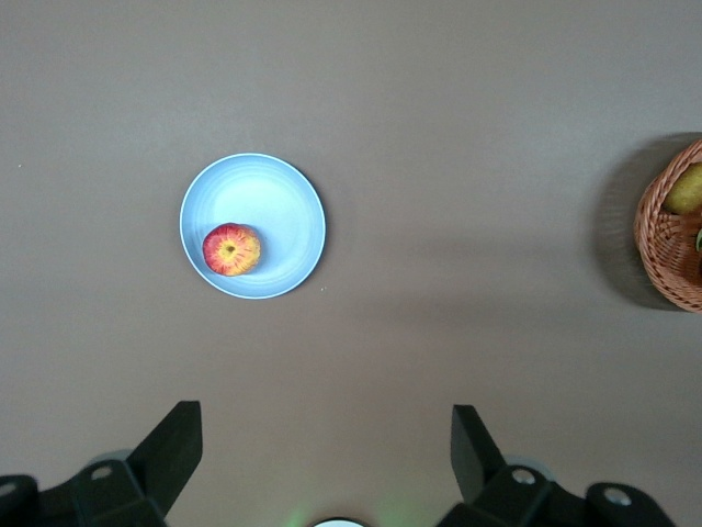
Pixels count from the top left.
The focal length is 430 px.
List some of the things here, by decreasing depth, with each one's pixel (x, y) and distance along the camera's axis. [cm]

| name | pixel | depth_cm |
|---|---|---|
| brown wicker basket | [665, 240] | 59.2 |
| blue plate | [263, 192] | 58.9 |
| red apple | [231, 249] | 54.9 |

